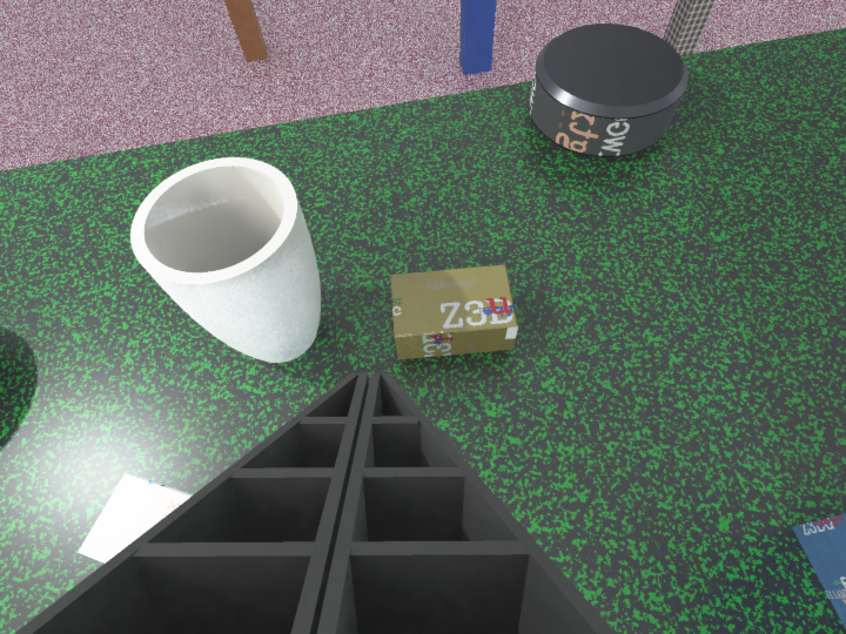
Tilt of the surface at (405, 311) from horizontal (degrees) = 0
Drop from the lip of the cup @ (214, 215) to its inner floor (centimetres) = 8
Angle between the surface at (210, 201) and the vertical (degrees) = 1
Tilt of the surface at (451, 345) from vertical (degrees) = 0
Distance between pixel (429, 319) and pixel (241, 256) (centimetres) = 9
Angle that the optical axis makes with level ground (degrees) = 60
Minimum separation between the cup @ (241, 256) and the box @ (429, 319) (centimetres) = 3
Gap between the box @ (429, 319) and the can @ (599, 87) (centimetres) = 11
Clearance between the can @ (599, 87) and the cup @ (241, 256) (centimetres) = 16
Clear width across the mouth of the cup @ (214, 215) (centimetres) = 5
